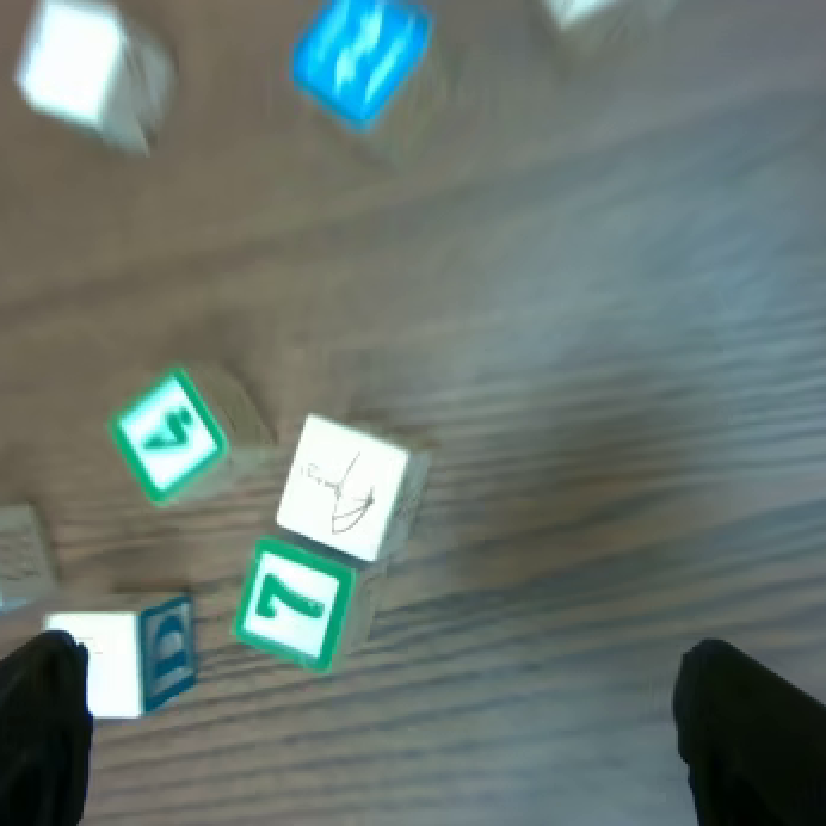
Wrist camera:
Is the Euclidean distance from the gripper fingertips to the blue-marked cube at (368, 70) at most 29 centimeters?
Yes

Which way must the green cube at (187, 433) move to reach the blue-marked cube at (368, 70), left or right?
Right

